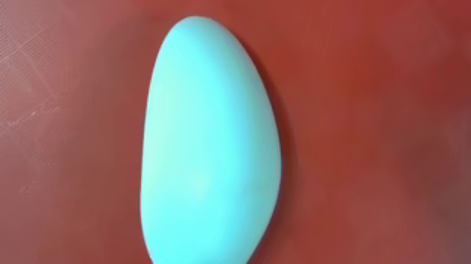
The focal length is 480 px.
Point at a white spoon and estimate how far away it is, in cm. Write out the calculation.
Location: (213, 144)
Opposite edges: (141, 214), (271, 214)
Span in the image = 271 − 141 = 130 px
True span ≈ 2.6 cm
Depth = focal length × true span / span in the image = 480 × 2.6 / 130 = 9.6 cm
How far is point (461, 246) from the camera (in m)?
0.101
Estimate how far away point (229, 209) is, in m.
0.092
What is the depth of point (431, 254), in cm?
10.1
